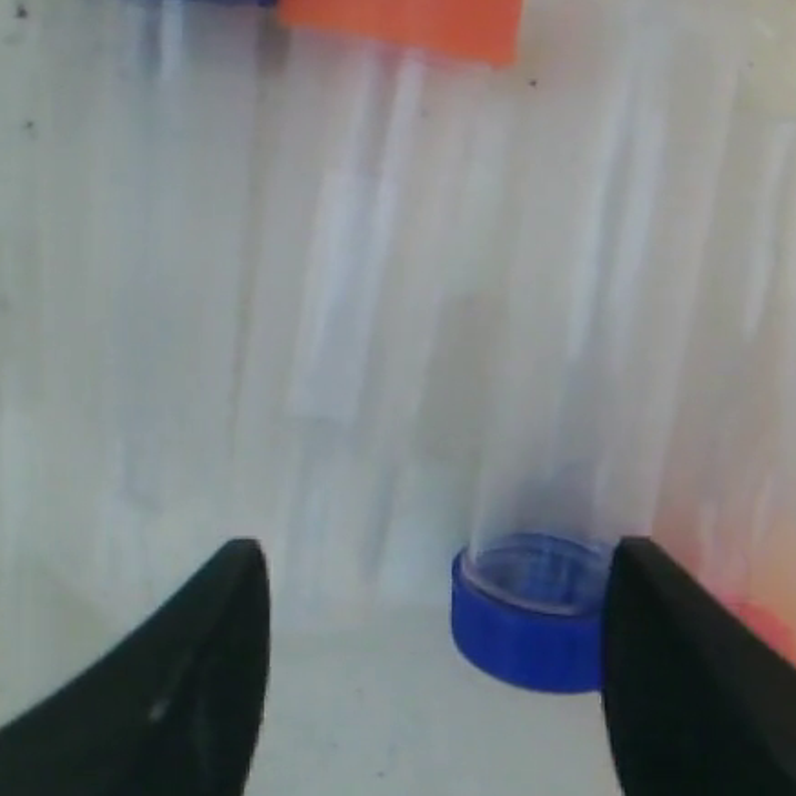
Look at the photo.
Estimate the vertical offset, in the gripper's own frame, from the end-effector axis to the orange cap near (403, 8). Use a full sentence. The up/down move of the end effector in its own frame that lines it up with the orange cap near (403, 8) is 75 millimetres up.
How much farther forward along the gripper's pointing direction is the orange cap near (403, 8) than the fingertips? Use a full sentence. Depth-wise, along the approach, the orange cap near (403, 8) lies in front of the fingers by 32 millimetres.
